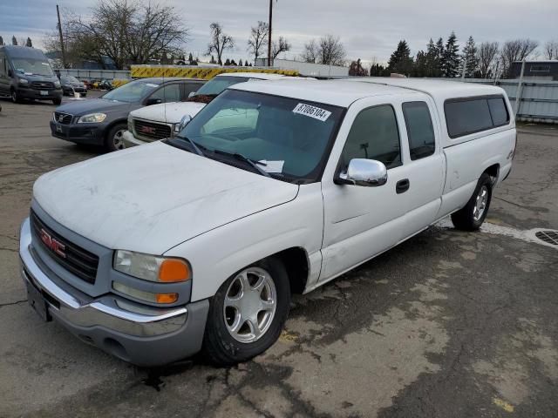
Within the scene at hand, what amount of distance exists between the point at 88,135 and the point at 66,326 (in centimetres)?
692

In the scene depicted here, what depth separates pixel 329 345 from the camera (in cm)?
326

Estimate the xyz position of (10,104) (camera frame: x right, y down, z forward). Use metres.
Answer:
(-11.55, -4.47, 19.88)

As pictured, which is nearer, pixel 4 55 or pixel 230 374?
pixel 230 374

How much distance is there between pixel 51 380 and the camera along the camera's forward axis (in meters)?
2.72

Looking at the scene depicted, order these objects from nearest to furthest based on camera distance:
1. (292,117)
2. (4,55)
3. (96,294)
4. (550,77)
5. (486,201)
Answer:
1. (96,294)
2. (292,117)
3. (486,201)
4. (4,55)
5. (550,77)

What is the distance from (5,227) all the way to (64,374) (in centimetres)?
289

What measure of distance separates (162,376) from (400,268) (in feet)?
9.00

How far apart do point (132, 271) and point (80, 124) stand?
23.8 feet

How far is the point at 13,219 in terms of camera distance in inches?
207

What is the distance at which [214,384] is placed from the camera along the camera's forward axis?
277cm

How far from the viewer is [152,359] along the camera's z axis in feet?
8.14

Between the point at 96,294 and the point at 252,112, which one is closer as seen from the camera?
the point at 96,294

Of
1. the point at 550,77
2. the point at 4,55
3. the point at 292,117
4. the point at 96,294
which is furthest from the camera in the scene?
the point at 550,77

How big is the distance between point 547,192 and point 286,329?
7059 mm

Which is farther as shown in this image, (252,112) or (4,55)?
(4,55)

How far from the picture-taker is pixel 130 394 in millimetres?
2650

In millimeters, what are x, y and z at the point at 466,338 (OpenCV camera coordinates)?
(1415, 975, 3486)

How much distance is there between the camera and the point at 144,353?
96.2 inches

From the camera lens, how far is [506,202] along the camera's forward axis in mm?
7629

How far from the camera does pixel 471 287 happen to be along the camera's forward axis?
14.4ft

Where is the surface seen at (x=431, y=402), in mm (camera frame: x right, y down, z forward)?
(905, 1153, 2752)

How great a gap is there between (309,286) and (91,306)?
1.49m
